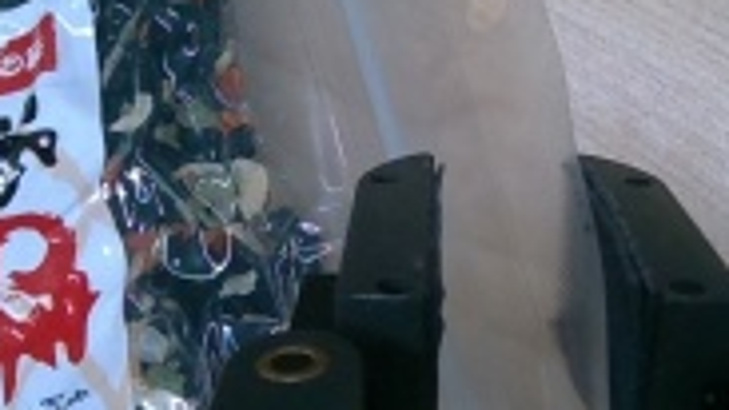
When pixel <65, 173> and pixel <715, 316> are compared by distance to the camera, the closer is pixel <715, 316>.
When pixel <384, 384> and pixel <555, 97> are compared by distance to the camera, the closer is pixel <384, 384>.
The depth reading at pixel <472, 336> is thirteen centimetres.
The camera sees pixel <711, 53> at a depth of fourteen centimetres.
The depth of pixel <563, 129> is fourteen centimetres.
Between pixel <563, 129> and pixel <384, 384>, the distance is eight centimetres.
